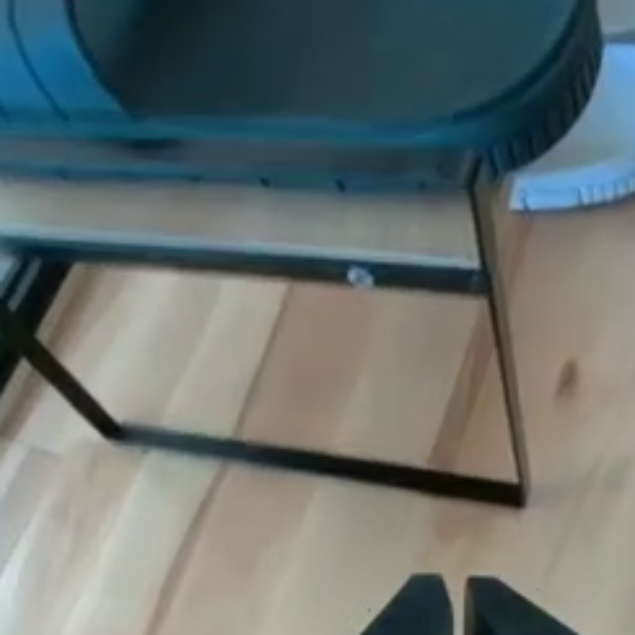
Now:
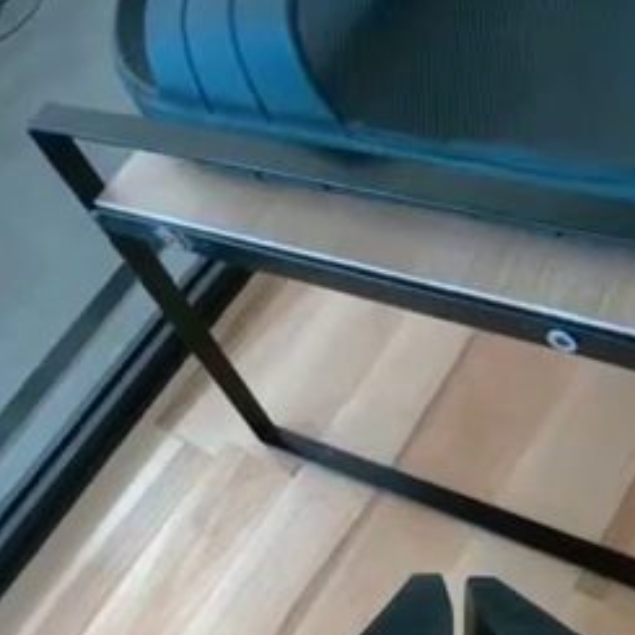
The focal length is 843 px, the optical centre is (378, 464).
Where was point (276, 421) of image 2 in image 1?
[114, 414]
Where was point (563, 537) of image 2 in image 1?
[397, 469]
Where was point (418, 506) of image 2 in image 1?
[263, 467]
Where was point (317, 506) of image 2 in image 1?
[170, 483]
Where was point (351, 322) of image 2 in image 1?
[169, 308]
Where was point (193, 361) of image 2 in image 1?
[23, 369]
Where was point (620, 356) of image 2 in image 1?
[409, 280]
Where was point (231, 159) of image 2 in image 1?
[34, 159]
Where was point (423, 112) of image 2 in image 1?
[201, 94]
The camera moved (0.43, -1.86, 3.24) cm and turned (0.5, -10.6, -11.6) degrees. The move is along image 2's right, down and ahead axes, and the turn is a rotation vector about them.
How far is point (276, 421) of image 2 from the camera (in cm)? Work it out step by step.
Match in image 1: (114, 414)
Lens distortion: small
Without the rotation = (114, 414) rotated by (-0.5, 10.6, 11.6) degrees = (291, 388)
Shift in y = 388 - 421 = -33 px
Pixels from centre = 388 - 464 = -76 px
Depth = (focal length · move down - pixels from centre · move ahead) / shift = (843 · (-1.86) - (-76) · 3.24) / (-33) = (-1567.98 - (-246.24)) / (-33) = -1321.74 / (-33) = 40.1 cm
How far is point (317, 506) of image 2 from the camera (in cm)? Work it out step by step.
Match in image 1: (170, 483)
Lens distortion: small
Without the rotation = (170, 483) rotated by (-0.5, 10.6, 11.6) degrees = (329, 464)
Shift in y = 464 - 506 = -42 px
Pixels from centre = 464 - 464 = 0 px
Depth = (focal length · move down - pixels from centre · move ahead) / shift = (843 · (-1.86) - 0 · 3.24) / (-42) = (-1567.98 - 0) / (-42) = -1567.98 / (-42) = 37.3 cm
